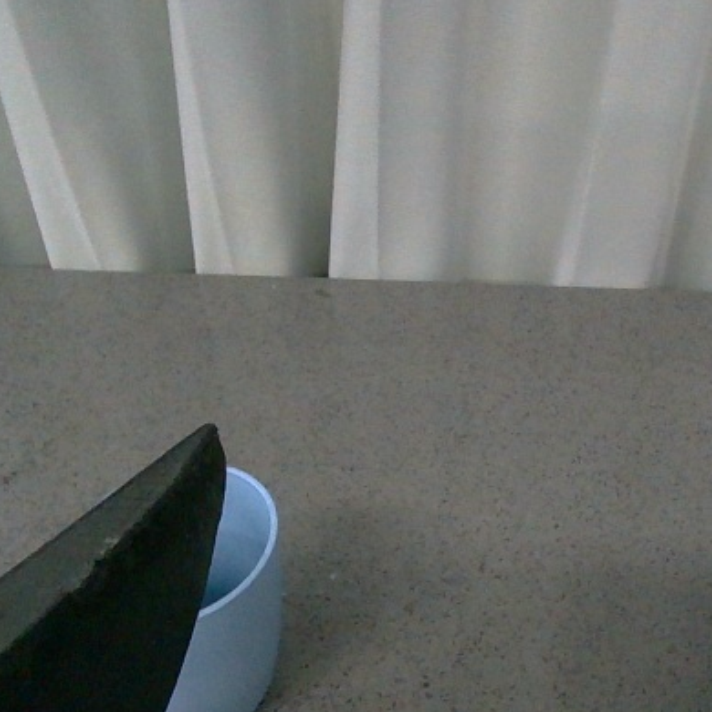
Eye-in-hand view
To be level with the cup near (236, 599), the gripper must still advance 10.0 cm.
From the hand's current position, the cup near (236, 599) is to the left.
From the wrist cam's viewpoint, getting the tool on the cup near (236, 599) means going down.
